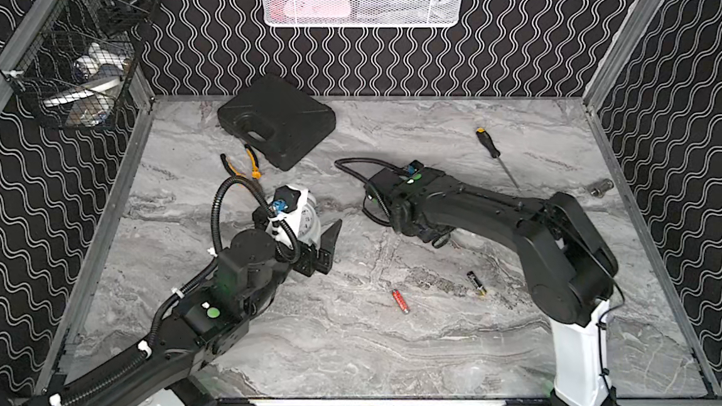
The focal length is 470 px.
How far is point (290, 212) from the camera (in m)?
0.661
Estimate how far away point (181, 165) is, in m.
1.106
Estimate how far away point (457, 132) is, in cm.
117.3
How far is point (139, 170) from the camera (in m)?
1.090
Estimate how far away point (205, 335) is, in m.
0.567
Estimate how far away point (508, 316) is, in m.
0.880
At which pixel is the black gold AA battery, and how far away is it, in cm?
(481, 290), 90.1 cm
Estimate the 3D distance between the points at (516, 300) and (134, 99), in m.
1.035
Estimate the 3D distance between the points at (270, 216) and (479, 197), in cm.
28.5
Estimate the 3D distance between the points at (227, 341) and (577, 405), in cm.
48.1
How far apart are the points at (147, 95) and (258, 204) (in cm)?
75.7
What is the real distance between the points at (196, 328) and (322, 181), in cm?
53.0
